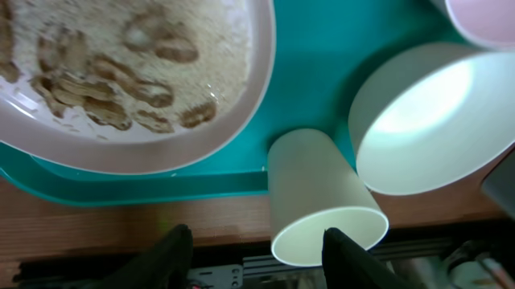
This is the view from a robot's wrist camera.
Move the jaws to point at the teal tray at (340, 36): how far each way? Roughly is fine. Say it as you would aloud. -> Fifty-three millimetres to the right, sixty-two millimetres up
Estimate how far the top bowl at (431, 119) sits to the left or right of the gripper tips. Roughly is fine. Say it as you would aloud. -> One hundred fifty millimetres to the right
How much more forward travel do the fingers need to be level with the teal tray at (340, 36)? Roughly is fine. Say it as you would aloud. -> One hundred nine millimetres
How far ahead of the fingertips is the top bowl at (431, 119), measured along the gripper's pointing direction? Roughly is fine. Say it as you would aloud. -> One hundred forty millimetres
